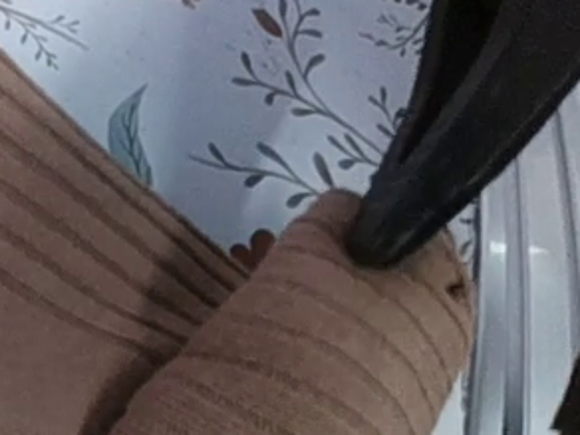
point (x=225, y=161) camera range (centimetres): 14.8
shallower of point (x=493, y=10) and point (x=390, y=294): point (x=390, y=294)
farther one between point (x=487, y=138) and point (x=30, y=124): point (x=30, y=124)
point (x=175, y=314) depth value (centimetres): 11.2
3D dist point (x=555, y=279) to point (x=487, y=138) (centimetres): 13.1
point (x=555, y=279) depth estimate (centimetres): 19.9
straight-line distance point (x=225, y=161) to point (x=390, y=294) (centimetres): 6.5
